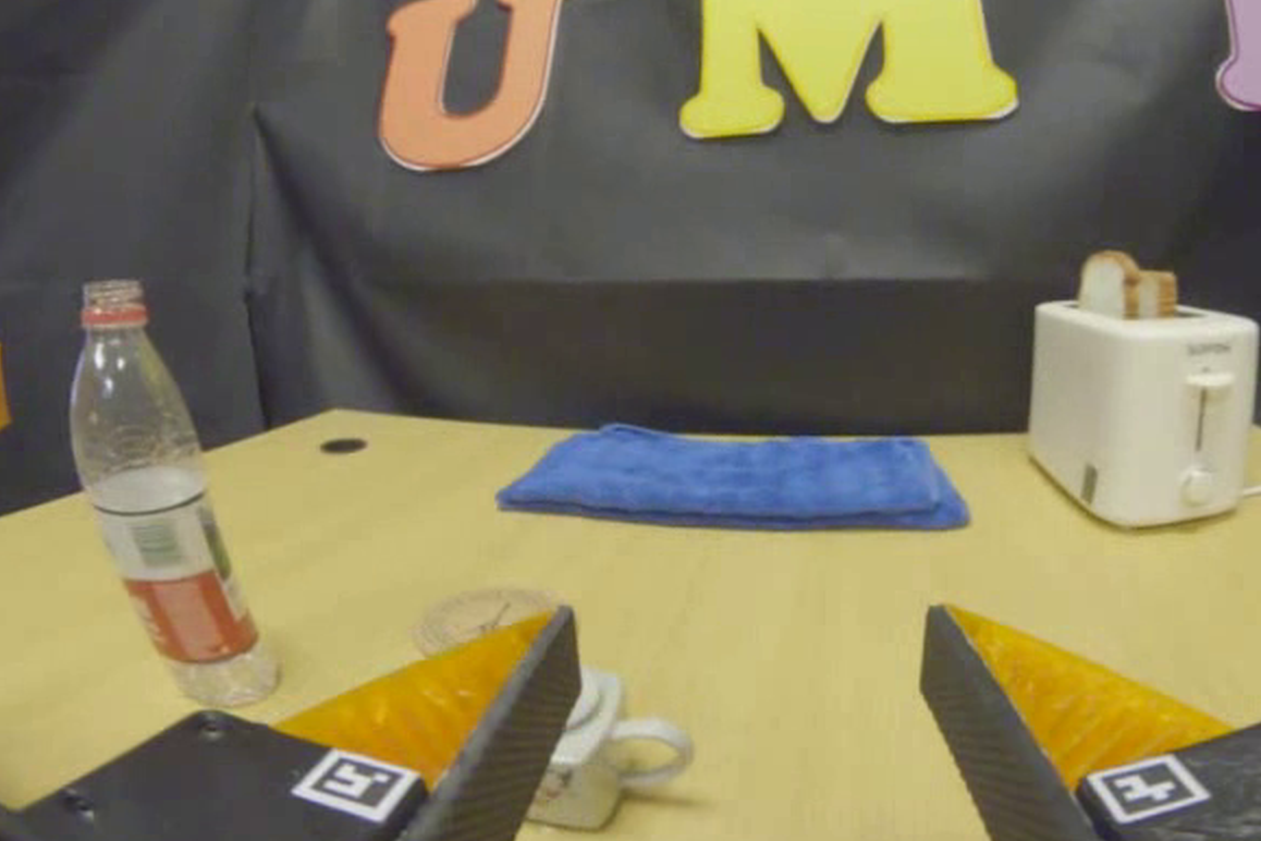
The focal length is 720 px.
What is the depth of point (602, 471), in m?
0.568
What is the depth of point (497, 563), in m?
0.433
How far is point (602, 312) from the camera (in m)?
0.775
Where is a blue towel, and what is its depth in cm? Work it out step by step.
Location: (643, 476)
Opposite edges: (531, 469), (955, 489)
Size in the image = √((955 − 531)² + (489 − 469)²) = 424 px
True size ≈ 33.8 cm
Distance = focal length × true size / size in the image = 720 × 33.8 / 424 = 57.4 cm
